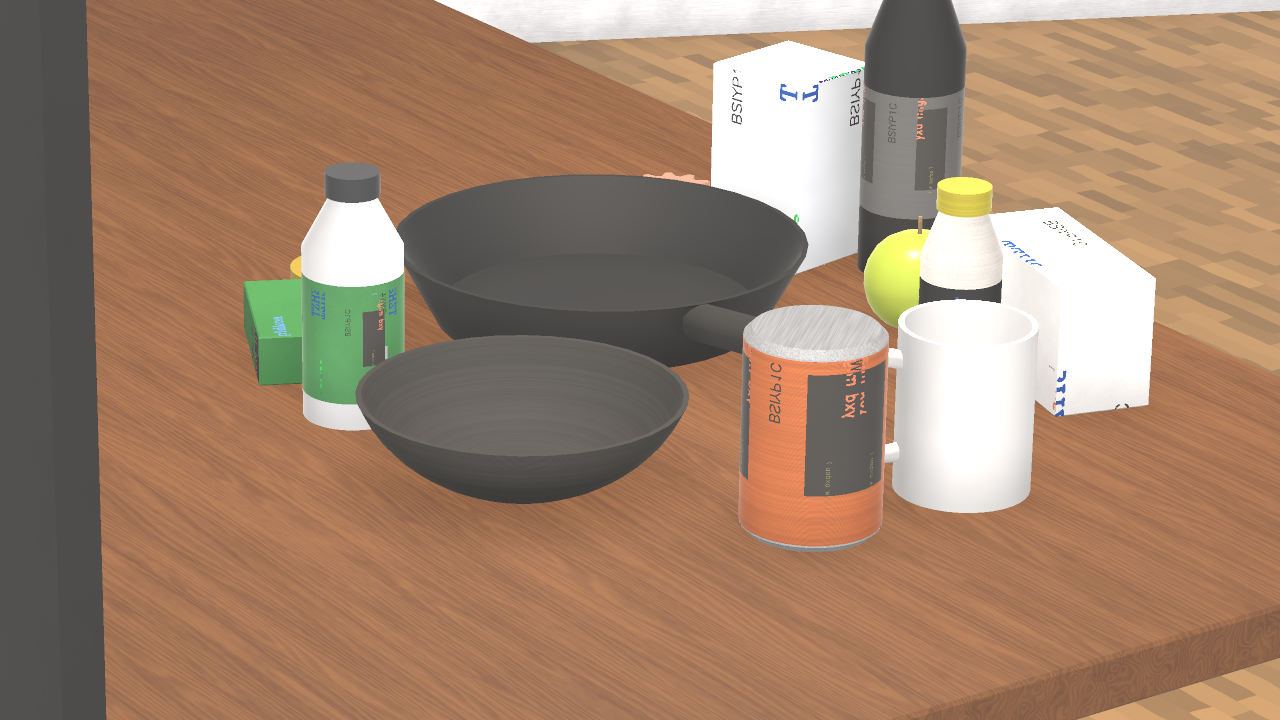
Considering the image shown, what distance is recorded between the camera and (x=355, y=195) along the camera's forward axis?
2.398 meters

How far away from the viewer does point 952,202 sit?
7.958ft

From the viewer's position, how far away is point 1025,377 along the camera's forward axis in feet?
7.634

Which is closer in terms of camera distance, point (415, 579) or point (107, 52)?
point (415, 579)

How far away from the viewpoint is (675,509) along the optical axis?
91.98 inches

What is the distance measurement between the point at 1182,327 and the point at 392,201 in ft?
6.437

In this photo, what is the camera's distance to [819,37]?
5.568 m

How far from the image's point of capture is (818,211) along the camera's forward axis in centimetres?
267.8

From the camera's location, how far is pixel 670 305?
2.613 m

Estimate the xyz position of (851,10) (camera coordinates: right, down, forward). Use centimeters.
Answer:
(26.4, -43.6, 559.6)

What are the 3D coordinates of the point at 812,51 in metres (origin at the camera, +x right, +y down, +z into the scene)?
(0.104, -0.186, 2.705)

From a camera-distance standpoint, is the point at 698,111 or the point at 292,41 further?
the point at 698,111

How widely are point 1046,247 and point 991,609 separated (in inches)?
13.38

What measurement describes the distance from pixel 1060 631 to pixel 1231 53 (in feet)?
11.195

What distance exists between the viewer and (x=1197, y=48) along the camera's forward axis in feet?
18.210

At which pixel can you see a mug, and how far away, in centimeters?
[964,405], 231.7 centimeters

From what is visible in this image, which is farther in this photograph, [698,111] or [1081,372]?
[698,111]

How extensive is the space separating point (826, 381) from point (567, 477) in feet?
0.485
